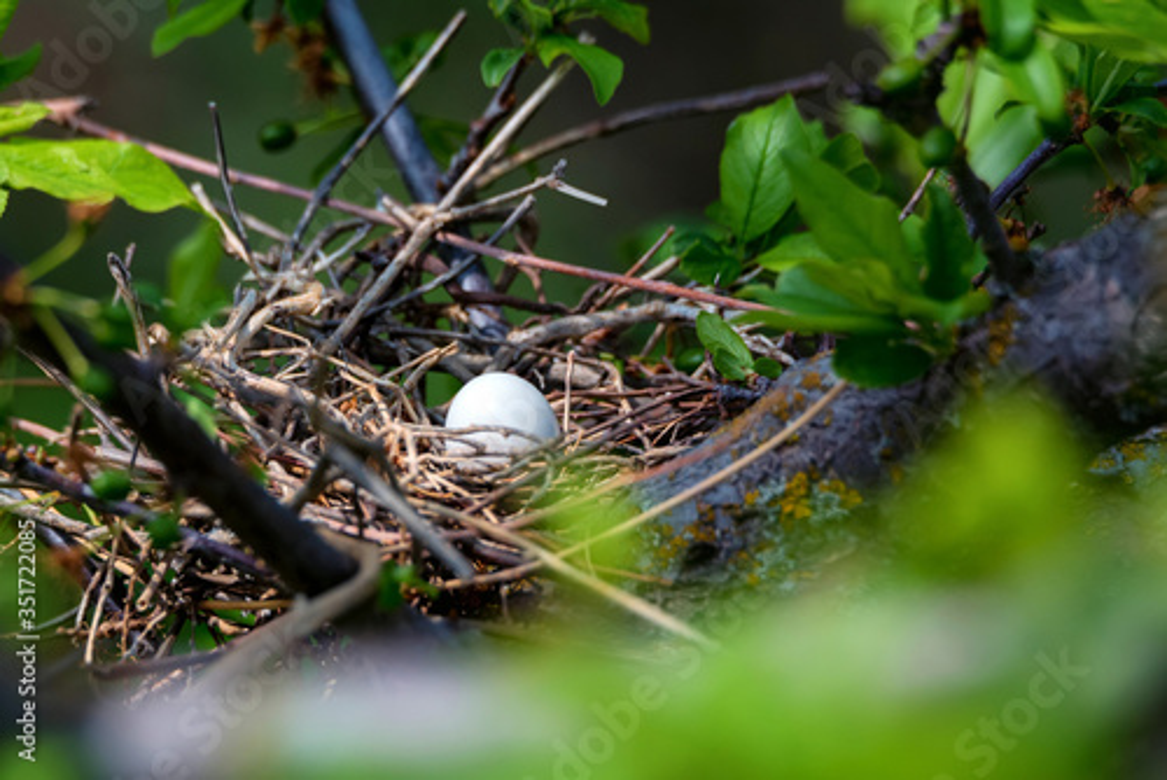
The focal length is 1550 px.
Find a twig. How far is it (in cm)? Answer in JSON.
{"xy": [657, 115], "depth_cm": 48.3}
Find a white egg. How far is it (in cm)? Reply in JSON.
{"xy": [498, 414], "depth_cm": 39.7}
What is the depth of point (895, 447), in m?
0.292
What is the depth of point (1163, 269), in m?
0.262
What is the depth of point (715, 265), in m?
0.408
